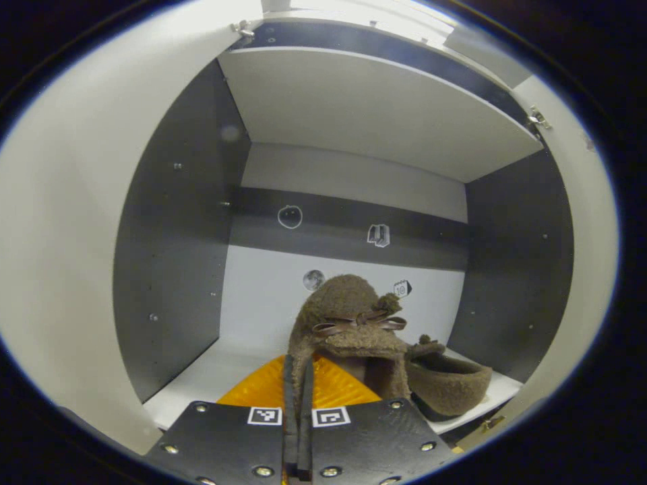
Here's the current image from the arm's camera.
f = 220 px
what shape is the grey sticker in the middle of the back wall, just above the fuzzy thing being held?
it's round, like a little moon.
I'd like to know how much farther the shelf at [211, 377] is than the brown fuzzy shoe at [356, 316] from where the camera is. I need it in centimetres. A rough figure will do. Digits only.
6
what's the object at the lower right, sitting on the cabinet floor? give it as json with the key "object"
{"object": "fuzzy brown slipper"}
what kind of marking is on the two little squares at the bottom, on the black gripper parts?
black-and-white square code patterns
